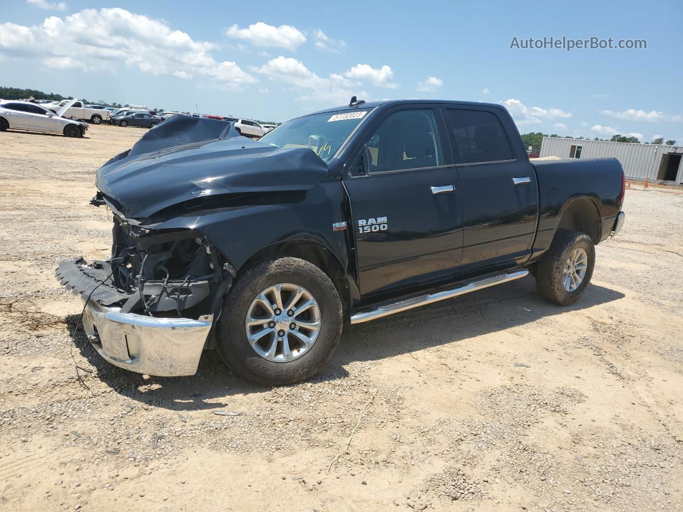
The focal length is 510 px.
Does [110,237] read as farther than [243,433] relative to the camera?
Yes

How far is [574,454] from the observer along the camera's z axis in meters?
3.09

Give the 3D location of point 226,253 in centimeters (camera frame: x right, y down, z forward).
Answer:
(-72, -2, 323)

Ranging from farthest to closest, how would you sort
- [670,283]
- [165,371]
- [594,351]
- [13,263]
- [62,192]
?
1. [62,192]
2. [670,283]
3. [13,263]
4. [594,351]
5. [165,371]

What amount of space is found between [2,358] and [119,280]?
921 millimetres

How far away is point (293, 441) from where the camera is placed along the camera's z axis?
9.75ft

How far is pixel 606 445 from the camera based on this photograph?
321cm

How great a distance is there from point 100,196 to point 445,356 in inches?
117

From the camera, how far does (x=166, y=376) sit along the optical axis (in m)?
3.16

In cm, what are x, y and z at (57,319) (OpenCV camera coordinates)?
(-237, 53, 430)

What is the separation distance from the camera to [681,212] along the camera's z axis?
53.5ft

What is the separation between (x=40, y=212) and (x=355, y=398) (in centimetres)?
729

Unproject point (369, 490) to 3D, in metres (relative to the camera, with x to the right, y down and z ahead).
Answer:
(0.14, 1.20, 2.62)

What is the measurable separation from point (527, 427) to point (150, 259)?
267 centimetres

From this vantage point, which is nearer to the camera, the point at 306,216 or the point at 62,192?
the point at 306,216

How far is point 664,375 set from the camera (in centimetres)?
427

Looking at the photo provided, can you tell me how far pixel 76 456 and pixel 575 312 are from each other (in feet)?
16.4

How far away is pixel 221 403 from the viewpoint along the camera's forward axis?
3301mm

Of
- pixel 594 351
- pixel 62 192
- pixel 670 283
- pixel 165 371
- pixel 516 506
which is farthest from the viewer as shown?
pixel 62 192

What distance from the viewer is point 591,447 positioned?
3.17 metres

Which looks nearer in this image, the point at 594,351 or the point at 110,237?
the point at 594,351

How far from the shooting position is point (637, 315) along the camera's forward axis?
18.8 feet

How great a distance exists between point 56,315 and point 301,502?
299cm
